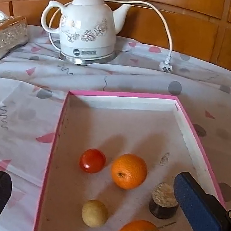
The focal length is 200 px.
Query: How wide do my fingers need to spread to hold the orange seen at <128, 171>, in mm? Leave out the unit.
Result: 38
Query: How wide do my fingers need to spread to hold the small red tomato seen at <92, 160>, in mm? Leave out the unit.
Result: 28
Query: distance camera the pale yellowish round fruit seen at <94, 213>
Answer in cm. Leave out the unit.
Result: 16.6
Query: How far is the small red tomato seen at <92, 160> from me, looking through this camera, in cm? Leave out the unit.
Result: 21.6
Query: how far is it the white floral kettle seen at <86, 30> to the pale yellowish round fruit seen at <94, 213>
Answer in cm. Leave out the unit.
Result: 38.8
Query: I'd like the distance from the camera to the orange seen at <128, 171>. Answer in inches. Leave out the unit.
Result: 7.5
